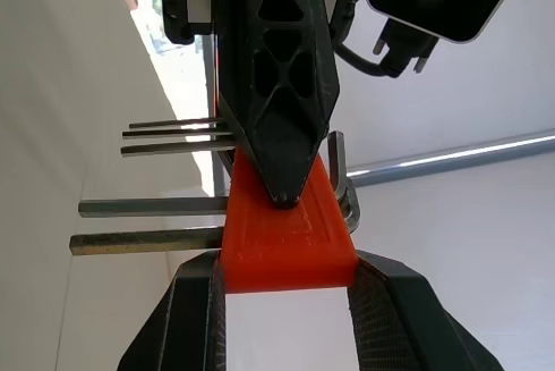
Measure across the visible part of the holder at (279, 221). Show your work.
Actual size ≈ 2.5 cm
Opposite edges: (225, 221), (344, 221)
Size in the image = 344 − 225 = 119 px
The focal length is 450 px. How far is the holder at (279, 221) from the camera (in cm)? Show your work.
Depth = focal length × actual size / size in the image = 450 × 2.5 / 119 = 9.5 cm
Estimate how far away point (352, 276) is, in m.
0.089
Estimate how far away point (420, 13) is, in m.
0.145
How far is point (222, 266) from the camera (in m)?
0.089
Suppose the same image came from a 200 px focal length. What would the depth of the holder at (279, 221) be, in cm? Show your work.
Depth = focal length × actual size / size in the image = 200 × 2.5 / 119 = 4.2 cm
